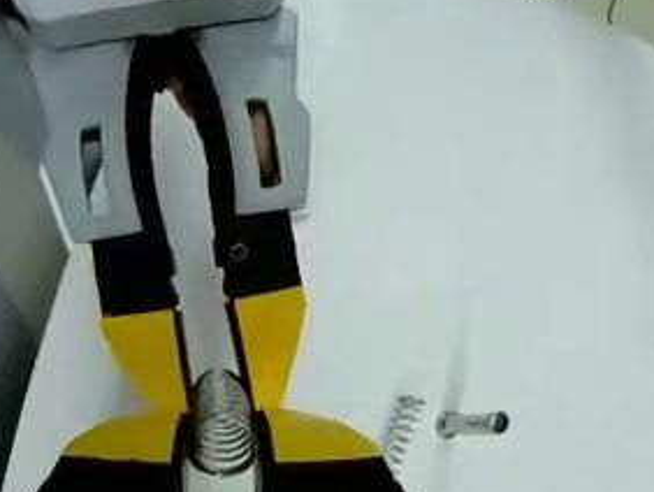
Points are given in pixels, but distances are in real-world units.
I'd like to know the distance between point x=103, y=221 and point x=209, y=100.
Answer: 4.8cm
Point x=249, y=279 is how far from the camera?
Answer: 13.8cm
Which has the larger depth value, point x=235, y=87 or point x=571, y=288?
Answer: Point x=571, y=288
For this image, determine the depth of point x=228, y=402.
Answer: 12.4cm
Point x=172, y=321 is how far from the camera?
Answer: 13.2cm
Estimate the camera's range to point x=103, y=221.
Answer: 12.6cm
